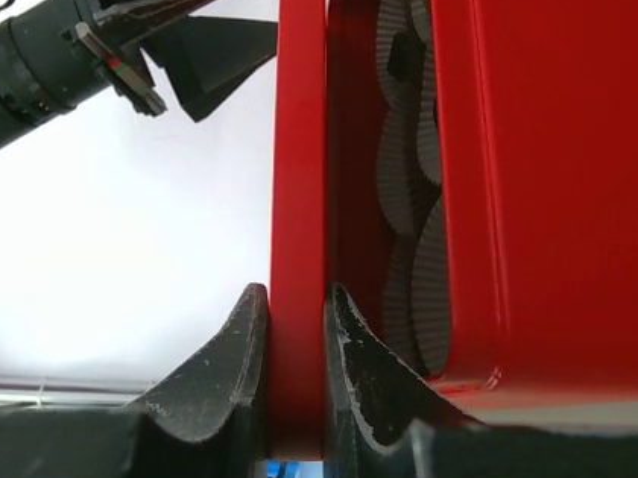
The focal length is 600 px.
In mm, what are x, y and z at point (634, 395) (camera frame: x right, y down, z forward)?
(70, 35, 134)

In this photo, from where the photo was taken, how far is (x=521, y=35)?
0.476 ft

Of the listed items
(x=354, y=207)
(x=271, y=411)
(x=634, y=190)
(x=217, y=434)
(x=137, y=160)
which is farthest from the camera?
(x=137, y=160)

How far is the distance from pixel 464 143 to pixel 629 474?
0.111 m

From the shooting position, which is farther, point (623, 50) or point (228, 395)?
point (623, 50)

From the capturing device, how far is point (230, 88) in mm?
346

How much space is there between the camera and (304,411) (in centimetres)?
11.4

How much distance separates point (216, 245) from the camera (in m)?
0.676

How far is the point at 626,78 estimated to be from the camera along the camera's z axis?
145mm

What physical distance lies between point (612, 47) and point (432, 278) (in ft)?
0.396

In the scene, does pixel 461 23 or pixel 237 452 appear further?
pixel 461 23

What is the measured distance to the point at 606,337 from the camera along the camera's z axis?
0.418ft

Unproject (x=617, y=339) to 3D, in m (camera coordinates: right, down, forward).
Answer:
(0.064, 0.021, 0.128)

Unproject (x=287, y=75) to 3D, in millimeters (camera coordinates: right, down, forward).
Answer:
(-7, -39, 141)

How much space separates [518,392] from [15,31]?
0.994 feet

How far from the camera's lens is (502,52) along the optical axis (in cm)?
14.3

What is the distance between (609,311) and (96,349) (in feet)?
2.445

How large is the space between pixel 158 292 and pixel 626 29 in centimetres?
64.0

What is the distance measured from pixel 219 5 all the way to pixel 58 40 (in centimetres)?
23.4

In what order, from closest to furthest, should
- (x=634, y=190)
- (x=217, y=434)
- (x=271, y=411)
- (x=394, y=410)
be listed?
(x=217, y=434) → (x=394, y=410) → (x=271, y=411) → (x=634, y=190)

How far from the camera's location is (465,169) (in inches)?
5.31

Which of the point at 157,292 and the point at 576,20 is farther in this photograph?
the point at 157,292

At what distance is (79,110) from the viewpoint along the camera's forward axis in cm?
56.0
